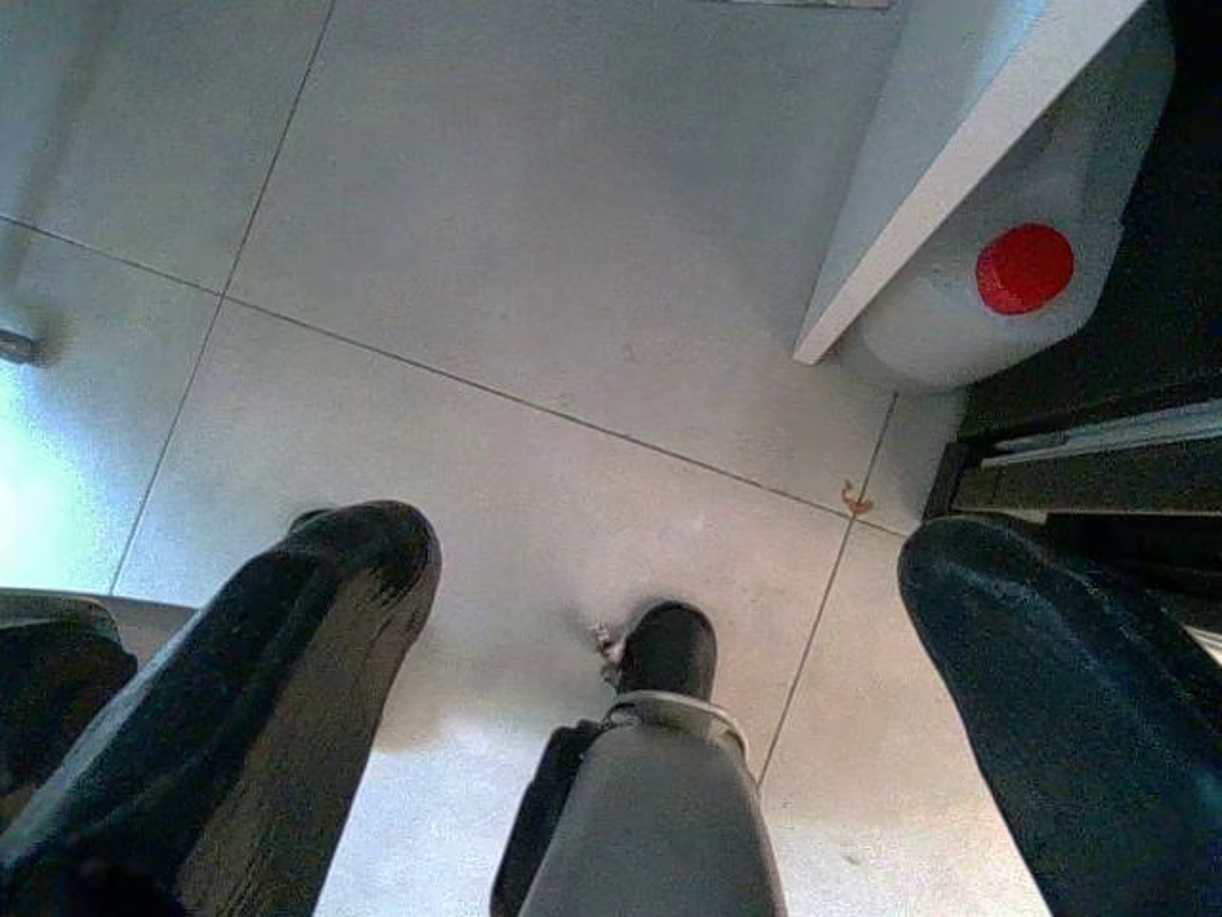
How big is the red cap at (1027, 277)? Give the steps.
Real size ≈ 4.6 cm
Opposite edges: (1011, 228), (1038, 309)
Size in pixels = sqrt((1038 - 1011)^2 + (309 - 228)^2) = 85 px
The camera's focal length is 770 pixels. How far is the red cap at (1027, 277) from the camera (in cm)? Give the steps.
Depth = focal length * real size / size in pixels = 770 * 4.6 / 85 = 41.7 cm
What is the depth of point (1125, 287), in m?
0.419
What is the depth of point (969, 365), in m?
0.491
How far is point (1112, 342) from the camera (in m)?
0.416
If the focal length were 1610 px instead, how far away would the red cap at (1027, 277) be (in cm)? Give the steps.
Depth = focal length * real size / size in pixels = 1610 * 4.6 / 85 = 87.1 cm
